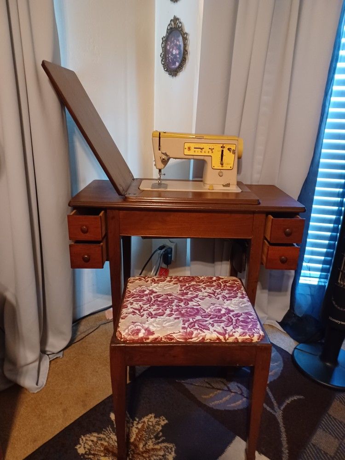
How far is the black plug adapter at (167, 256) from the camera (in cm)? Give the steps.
Opposite edges: (168, 246), (167, 267)
Actual size ≈ 11.8 cm
Apparent size = √((168 - 167)² + (267 - 246)²) = 21 px
Focal length ≈ 310 px
Distance from the camera = focal length × actual size / apparent size = 310 × 11.8 / 21 = 174.2 cm
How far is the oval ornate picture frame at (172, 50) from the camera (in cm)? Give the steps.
Opposite edges: (177, 16), (171, 77)
Actual size ≈ 30.5 cm
Apparent size = √((177 - 171)² + (77 - 16)²) = 61 px
Distance from the camera = focal length × actual size / apparent size = 310 × 30.5 / 61 = 155.0 cm
